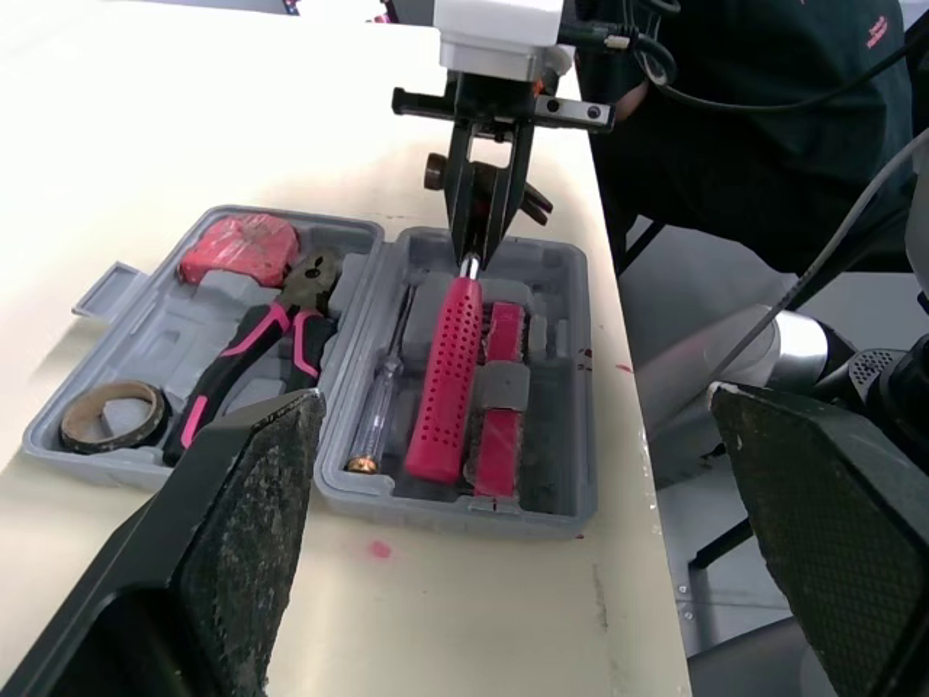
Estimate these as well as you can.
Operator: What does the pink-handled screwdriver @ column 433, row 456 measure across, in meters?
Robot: 0.020m
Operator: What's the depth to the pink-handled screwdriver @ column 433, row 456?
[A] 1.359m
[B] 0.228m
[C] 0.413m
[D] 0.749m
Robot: [B]
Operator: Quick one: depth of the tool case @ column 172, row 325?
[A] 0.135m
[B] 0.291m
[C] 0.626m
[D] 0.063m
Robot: [B]
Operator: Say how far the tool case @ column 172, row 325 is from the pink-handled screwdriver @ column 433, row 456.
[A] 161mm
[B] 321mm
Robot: [A]
